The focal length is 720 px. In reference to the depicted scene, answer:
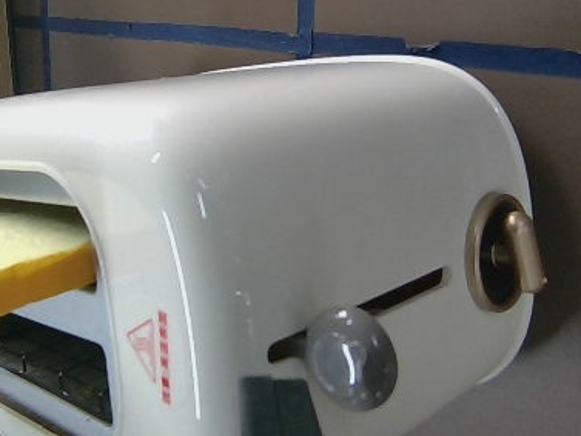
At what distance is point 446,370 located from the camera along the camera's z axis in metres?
0.237

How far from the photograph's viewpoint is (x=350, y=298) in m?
0.196

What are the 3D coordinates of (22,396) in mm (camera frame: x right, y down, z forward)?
(-98, 66, 260)

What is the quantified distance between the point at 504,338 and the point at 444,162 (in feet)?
0.232

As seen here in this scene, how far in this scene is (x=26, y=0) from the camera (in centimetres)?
49.7

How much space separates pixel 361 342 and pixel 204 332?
0.037m

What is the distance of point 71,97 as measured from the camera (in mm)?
220

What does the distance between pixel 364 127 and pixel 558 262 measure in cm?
11.2

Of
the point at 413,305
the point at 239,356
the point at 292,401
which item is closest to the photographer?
the point at 292,401

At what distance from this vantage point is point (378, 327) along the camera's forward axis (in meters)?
0.170

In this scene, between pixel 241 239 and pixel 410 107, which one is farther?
pixel 410 107

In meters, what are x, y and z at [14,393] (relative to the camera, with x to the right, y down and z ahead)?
(-0.102, 0.065, 0.263)

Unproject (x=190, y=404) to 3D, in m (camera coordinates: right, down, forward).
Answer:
(-0.025, 0.046, 0.180)

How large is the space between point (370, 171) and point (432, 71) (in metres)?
0.080

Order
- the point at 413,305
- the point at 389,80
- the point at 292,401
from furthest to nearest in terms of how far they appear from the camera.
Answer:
1. the point at 389,80
2. the point at 413,305
3. the point at 292,401

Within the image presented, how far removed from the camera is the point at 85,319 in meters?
0.215

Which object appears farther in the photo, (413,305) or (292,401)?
(413,305)

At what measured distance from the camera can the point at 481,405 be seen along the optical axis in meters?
0.318

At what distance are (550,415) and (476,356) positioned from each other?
0.067 metres

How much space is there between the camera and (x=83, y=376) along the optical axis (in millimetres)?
258

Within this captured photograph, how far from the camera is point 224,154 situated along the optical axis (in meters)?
0.180

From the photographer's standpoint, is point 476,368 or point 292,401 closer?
point 292,401

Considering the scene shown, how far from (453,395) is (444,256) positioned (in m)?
0.051
